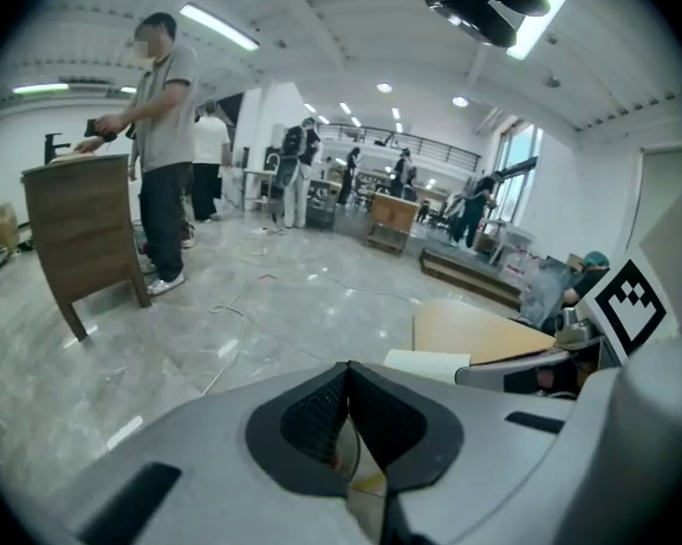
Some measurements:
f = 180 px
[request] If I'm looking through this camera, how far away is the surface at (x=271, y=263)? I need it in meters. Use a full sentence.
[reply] The range from the camera to the surface at (x=271, y=263) is 1.400 meters.
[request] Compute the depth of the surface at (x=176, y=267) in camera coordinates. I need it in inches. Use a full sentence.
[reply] From where the picture was taken, the surface at (x=176, y=267) is about 32.7 inches away.
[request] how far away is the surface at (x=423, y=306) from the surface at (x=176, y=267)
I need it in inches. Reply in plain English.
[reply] Straight-line distance, the surface at (x=176, y=267) to the surface at (x=423, y=306): 48.8 inches.
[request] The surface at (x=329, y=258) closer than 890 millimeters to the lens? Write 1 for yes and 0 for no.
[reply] 0
